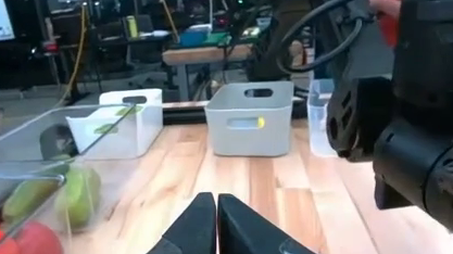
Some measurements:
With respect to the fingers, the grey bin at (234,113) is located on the right.
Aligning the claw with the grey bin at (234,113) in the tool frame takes 6.6 centimetres right and 7.5 centimetres down.
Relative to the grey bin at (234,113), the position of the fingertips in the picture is lower.
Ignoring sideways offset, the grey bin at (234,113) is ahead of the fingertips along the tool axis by 42.7 centimetres.
